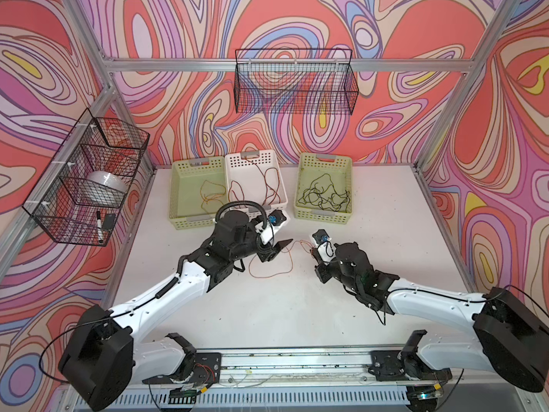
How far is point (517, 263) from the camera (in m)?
0.775
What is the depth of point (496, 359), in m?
0.442
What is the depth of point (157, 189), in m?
1.156
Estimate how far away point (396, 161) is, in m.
1.304
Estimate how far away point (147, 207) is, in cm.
109.4
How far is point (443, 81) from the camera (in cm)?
100.2
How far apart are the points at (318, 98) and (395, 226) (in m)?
0.560
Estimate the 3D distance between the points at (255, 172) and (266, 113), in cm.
24.9
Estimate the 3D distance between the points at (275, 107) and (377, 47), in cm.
39.9
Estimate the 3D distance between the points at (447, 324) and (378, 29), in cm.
83.8
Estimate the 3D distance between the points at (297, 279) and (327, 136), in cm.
60.1
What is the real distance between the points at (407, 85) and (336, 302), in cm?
79.8
